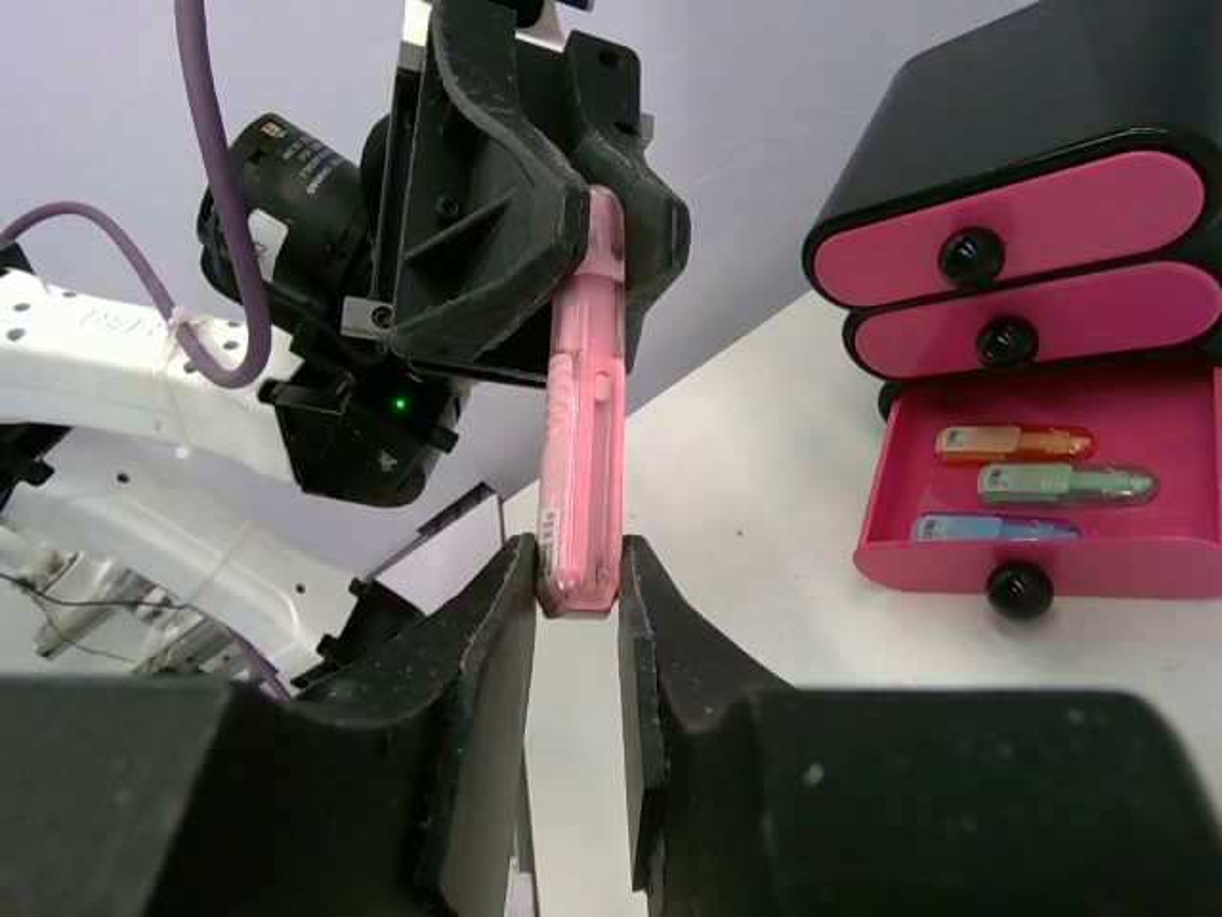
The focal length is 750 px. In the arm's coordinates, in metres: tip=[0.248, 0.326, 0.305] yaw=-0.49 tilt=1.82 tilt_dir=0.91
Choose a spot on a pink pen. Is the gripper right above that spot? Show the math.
Pink pen: pixel (587, 381)
Going straight down, the gripper lands at: (579, 552)
Offset right in the picture ~ 0.019 m
Offset up in the picture ~ 0.013 m
Picture right, in the arm's axes = (cos(yaw), sin(yaw)) = (cos(-0.49), sin(-0.49)) = (0.882, -0.471)
Picture up, in the arm's axes = (-sin(yaw), cos(yaw)) = (0.471, 0.882)
Move = offset right * picture right + offset up * picture up = 0.019 * (0.882, -0.471) + 0.013 * (0.471, 0.882) = (0.023, 0.003) m
Goal = tip + move = (0.248, 0.326) + (0.023, 0.003) = (0.271, 0.329) m
Length of the move = sqrt(0.023**2 + 0.003**2) = 0.023 m
Lined up (within 0.02 m)? 0.023 >= 0.02, so no
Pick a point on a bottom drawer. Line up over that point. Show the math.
Bottom drawer: pixel (1148, 411)
Going straight down, the gripper lands at: (579, 552)
Offset right in the picture ~ 0.202 m
Offset up in the picture ~ 0.245 m
Picture right, in the arm's axes = (cos(yaw), sin(yaw)) = (cos(-0.49), sin(-0.49)) = (0.882, -0.471)
Picture up, in the arm's axes = (-sin(yaw), cos(yaw)) = (0.471, 0.882)
Move = offset right * picture right + offset up * picture up = 0.202 * (0.882, -0.471) + 0.245 * (0.471, 0.882) = (0.294, 0.121) m
Goal = tip + move = (0.248, 0.326) + (0.294, 0.121) = (0.542, 0.447) m
Length of the move = sqrt(0.294**2 + 0.121**2) = 0.318 m
Already lined up (within 0.02 m)? 0.318 >= 0.02, so no
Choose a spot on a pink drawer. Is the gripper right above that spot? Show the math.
Pink drawer: pixel (1142, 306)
Going straight down, the gripper lands at: (579, 552)
Offset right in the picture ~ 0.202 m
Offset up in the picture ~ 0.225 m
Picture right, in the arm's axes = (cos(yaw), sin(yaw)) = (cos(-0.49), sin(-0.49)) = (0.882, -0.471)
Picture up, in the arm's axes = (-sin(yaw), cos(yaw)) = (0.471, 0.882)
Move = offset right * picture right + offset up * picture up = 0.202 * (0.882, -0.471) + 0.225 * (0.471, 0.882) = (0.284, 0.103) m
Goal = tip + move = (0.248, 0.326) + (0.284, 0.103) = (0.532, 0.429) m
Length of the move = sqrt(0.284**2 + 0.103**2) = 0.302 m
Lined up (within 0.02 m)? 0.302 >= 0.02, so no
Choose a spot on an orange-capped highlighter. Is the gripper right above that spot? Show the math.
Orange-capped highlighter: pixel (961, 444)
Going straight down, the gripper lands at: (579, 552)
Offset right in the picture ~ 0.110 m
Offset up in the picture ~ 0.274 m
Picture right, in the arm's axes = (cos(yaw), sin(yaw)) = (cos(-0.49), sin(-0.49)) = (0.882, -0.471)
Picture up, in the arm's axes = (-sin(yaw), cos(yaw)) = (0.471, 0.882)
Move = offset right * picture right + offset up * picture up = 0.110 * (0.882, -0.471) + 0.274 * (0.471, 0.882) = (0.226, 0.190) m
Goal = tip + move = (0.248, 0.326) + (0.226, 0.190) = (0.474, 0.516) m
Length of the move = sqrt(0.226**2 + 0.190**2) = 0.295 m
Lined up (within 0.02 m)? 0.295 >= 0.02, so no
